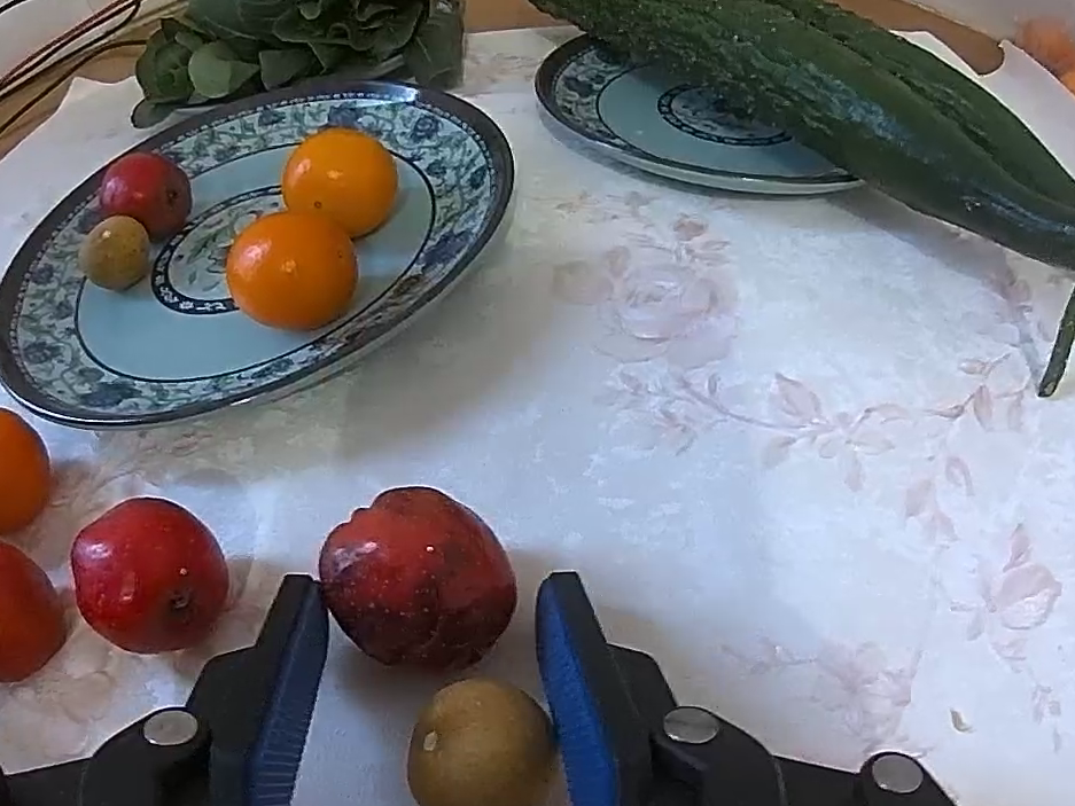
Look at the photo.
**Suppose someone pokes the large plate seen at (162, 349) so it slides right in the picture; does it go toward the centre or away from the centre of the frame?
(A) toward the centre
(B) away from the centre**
(A) toward the centre

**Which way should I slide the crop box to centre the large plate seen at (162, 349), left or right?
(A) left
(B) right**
(A) left

